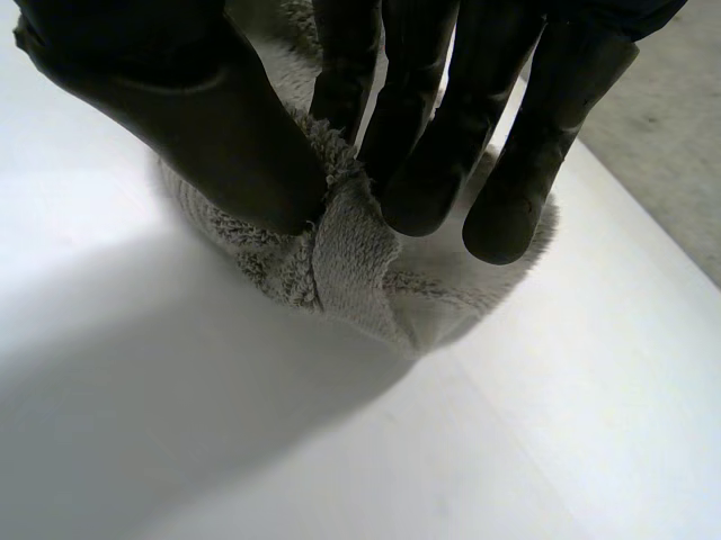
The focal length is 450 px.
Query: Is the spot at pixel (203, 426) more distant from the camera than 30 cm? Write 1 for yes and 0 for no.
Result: 0
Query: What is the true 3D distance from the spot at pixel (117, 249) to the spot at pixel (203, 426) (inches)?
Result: 2.6 in
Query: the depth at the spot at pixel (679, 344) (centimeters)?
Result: 35.8 cm
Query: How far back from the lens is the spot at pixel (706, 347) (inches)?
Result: 15.5 in
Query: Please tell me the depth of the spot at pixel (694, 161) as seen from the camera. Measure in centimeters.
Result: 55.8 cm
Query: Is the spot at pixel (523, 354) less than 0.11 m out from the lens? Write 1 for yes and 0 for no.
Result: 0
